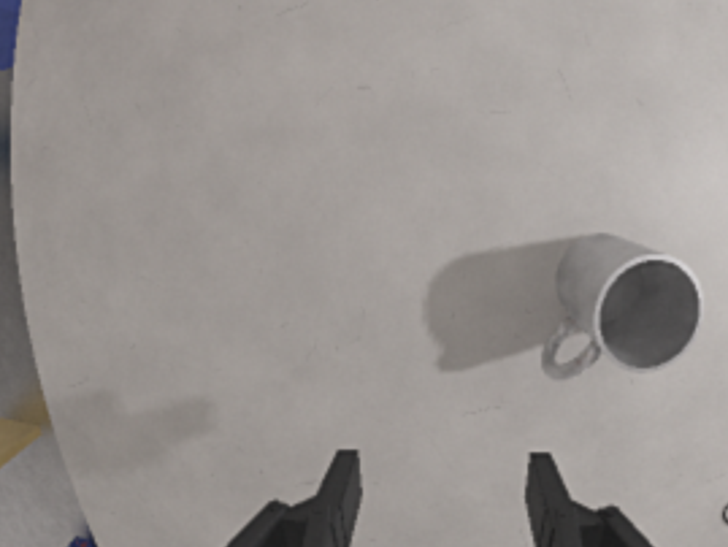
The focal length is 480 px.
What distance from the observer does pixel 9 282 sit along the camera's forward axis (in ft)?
4.28

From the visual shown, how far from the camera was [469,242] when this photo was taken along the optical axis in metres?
0.33

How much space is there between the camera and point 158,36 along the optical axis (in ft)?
1.09

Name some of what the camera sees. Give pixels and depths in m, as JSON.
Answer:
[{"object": "mug", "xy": [631, 310], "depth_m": 0.308}]

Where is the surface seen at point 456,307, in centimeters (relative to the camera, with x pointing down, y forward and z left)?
(2.4, 33.7, -6.5)

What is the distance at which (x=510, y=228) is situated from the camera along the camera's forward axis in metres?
0.32

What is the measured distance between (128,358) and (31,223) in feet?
0.53

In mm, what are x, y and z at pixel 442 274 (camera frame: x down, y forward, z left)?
(1, 334, -55)

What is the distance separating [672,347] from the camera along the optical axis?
23.7 centimetres

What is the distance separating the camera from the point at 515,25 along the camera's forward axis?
0.959 feet

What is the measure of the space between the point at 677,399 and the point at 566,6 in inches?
12.51

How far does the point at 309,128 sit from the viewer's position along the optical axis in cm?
32.9

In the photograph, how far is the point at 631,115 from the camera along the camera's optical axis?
0.29 metres

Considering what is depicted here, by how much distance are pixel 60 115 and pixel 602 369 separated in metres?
0.50

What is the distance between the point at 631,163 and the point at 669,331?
0.407 ft
